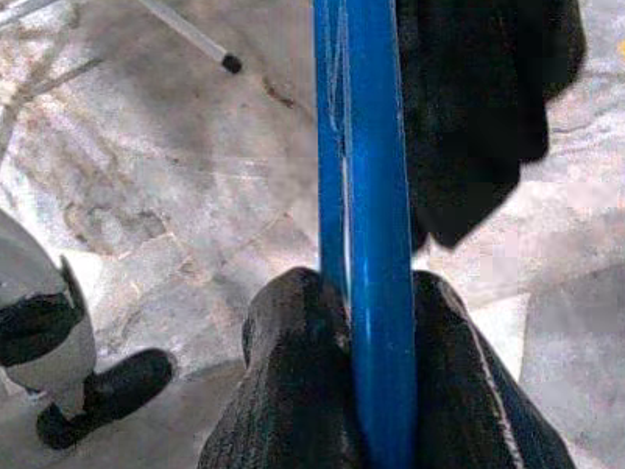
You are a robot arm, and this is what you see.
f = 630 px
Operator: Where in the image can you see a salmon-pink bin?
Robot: I can't spot any salmon-pink bin.
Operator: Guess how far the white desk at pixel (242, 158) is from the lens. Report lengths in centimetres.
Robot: I don't see the white desk anywhere in the frame.
